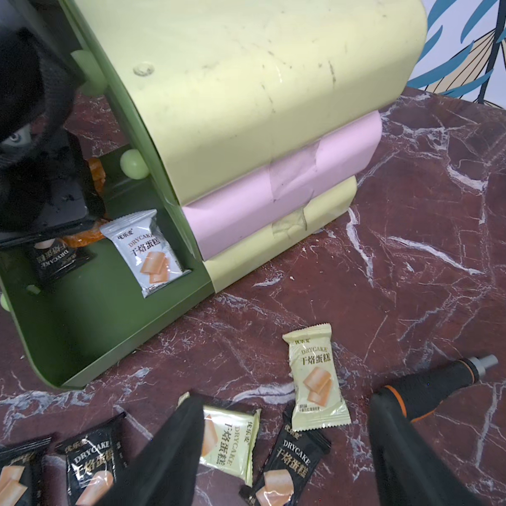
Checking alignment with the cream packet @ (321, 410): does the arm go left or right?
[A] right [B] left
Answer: A
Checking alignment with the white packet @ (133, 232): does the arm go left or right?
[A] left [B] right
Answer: A
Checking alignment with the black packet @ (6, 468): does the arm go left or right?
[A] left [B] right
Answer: A
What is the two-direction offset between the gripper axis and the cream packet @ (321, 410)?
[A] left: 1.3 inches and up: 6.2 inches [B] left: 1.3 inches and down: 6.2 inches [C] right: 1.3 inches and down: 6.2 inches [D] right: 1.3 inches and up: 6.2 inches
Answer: C
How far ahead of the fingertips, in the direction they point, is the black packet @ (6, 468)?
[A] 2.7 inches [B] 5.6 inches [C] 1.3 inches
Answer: A
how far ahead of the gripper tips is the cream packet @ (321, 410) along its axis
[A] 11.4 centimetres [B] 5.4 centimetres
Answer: A
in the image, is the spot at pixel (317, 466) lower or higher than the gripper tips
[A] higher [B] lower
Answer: B
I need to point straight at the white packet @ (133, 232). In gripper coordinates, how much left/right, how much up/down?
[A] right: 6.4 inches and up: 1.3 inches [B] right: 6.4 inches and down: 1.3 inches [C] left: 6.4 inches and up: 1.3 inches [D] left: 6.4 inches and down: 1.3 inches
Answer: D
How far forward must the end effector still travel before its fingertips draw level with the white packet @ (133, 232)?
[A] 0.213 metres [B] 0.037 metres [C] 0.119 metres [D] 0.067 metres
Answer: A
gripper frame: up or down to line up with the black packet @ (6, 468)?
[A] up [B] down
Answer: B
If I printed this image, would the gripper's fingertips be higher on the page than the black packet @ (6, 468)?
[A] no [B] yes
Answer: B
